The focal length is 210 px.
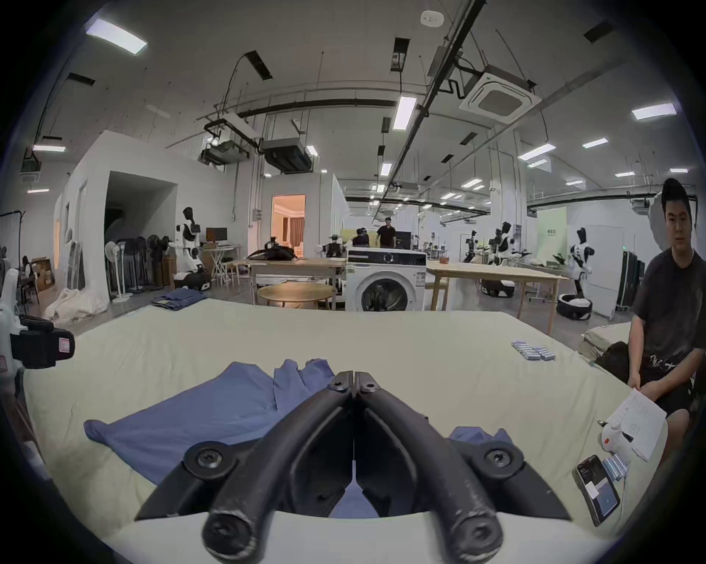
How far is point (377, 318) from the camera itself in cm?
92.4

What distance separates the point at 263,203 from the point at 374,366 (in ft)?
22.67

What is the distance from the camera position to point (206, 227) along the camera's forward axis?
181.68 inches

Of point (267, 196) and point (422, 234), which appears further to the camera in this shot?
point (422, 234)

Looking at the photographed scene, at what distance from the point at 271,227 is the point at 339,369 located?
665.1 cm

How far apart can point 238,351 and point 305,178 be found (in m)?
6.56

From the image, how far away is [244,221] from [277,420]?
639.1cm

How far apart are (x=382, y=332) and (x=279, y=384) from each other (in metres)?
0.47

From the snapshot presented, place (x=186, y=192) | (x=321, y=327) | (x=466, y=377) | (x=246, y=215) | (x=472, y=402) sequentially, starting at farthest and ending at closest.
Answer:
(x=246, y=215) > (x=186, y=192) > (x=321, y=327) > (x=466, y=377) > (x=472, y=402)

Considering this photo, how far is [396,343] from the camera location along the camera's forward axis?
672mm

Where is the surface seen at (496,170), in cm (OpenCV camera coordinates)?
(464.6, -360.4, 508.3)

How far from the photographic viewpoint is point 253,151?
5.10 metres

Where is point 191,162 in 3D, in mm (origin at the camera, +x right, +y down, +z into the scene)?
(-4044, -2987, 3609)

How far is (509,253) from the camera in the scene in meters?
3.41

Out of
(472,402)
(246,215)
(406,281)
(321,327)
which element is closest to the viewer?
(472,402)

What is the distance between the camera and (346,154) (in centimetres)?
753.1

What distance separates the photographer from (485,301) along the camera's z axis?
3611mm

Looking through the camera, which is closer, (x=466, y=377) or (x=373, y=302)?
(x=466, y=377)

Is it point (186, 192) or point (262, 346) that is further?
point (186, 192)

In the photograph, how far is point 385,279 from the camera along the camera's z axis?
59.05 inches

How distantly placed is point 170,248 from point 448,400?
5.45 metres

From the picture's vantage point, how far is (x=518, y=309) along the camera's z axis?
2857 mm

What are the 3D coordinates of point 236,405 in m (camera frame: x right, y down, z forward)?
(-0.231, 0.246, 0.326)
